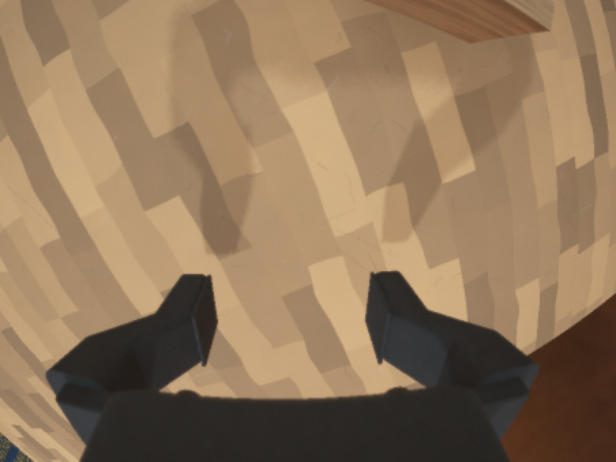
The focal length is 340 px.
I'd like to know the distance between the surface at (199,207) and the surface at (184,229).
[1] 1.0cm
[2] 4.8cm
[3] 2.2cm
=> [1] 1.0cm
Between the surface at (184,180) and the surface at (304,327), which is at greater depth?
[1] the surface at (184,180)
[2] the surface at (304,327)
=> [2] the surface at (304,327)
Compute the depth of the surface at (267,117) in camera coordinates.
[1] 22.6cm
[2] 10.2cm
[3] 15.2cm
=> [2] 10.2cm
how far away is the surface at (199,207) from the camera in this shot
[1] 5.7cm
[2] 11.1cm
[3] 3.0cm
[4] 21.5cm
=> [2] 11.1cm
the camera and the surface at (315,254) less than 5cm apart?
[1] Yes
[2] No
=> [2] No
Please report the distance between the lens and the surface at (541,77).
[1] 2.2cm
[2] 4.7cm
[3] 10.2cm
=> [3] 10.2cm
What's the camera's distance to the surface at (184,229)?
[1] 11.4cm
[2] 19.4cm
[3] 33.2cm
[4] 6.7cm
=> [1] 11.4cm
